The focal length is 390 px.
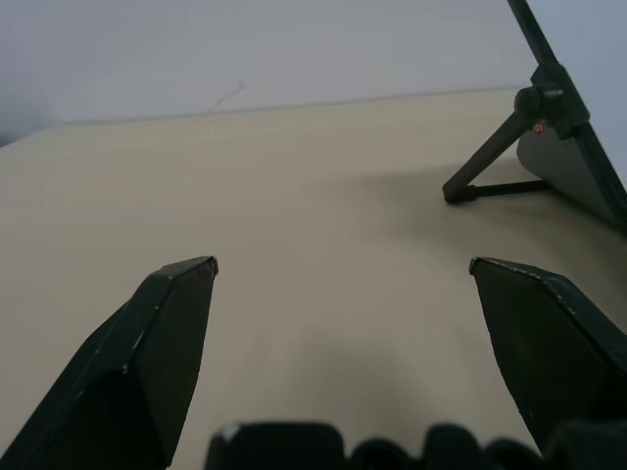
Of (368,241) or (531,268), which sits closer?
(531,268)

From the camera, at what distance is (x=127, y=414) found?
61 mm

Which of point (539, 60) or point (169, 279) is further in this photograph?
point (539, 60)

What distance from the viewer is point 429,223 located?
0.251 m

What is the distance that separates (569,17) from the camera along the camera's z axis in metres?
0.163

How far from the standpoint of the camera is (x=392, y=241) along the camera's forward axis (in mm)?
235

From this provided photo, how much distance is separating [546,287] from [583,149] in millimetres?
99

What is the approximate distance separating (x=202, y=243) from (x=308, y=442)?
21.0cm

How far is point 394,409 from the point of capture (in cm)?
13.5

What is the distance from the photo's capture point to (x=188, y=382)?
78 mm

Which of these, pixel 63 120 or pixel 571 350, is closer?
pixel 571 350

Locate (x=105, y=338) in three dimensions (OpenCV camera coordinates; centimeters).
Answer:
(-3.4, 1.6, 6.2)

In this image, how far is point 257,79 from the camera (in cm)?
49.1

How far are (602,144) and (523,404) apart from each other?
111 millimetres

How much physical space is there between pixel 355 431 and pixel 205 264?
0.269 feet

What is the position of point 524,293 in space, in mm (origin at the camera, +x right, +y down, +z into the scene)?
(44, 11, 79)

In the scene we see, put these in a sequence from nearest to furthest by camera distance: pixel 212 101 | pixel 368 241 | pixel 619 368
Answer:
pixel 619 368, pixel 368 241, pixel 212 101

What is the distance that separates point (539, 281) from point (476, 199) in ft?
0.688

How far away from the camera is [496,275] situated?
9.1 cm

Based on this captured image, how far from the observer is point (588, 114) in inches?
5.66

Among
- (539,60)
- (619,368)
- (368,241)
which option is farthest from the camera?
(368,241)

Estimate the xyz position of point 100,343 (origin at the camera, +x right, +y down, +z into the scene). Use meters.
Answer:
(-0.034, 0.017, 0.061)

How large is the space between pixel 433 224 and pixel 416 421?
0.482 ft
